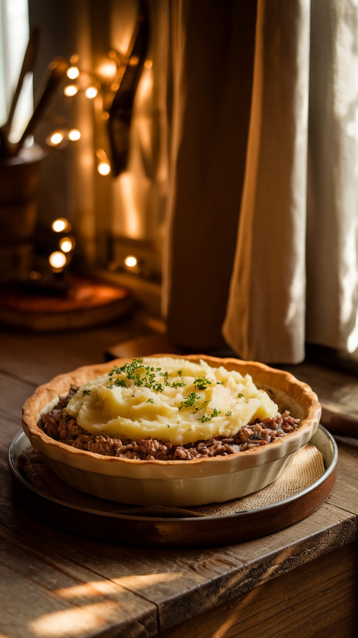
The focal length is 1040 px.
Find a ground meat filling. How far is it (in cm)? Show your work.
Location: (155, 447)
Endpoints: (43, 429), (292, 431)
Apparent size = sqrt((292 - 43)**2 + (431 - 429)**2) = 249 px
True size ~ 22.0 cm
Distance from the camera = focal length * true size / apparent size = 1040 * 22.0 / 249 = 91.9 cm
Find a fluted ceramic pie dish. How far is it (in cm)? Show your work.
Location: (175, 472)
Endpoints: (43, 454), (311, 436)
Apparent size = sqrt((311 - 43)**2 + (454 - 436)**2) = 269 px
True size ~ 23.4 cm
Distance from the camera = focal length * true size / apparent size = 1040 * 23.4 / 269 = 90.5 cm
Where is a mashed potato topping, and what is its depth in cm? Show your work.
Location: (169, 400)
Endpoints: (67, 404), (270, 400)
Apparent size = sqrt((270 - 67)**2 + (404 - 400)**2) = 203 px
True size ~ 18.5 cm
Distance from the camera = focal length * true size / apparent size = 1040 * 18.5 / 203 = 94.8 cm
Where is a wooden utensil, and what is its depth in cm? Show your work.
Location: (44, 98)
Endpoints: (14, 154), (63, 57)
Apparent size = sqrt((63 - 14)**2 + (154 - 57)**2) = 109 px
True size ~ 16.3 cm
Distance from the camera = focal length * true size / apparent size = 1040 * 16.3 / 109 = 155.5 cm
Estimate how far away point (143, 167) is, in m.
1.66
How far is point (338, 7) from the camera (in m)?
1.19
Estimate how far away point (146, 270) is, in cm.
172.2
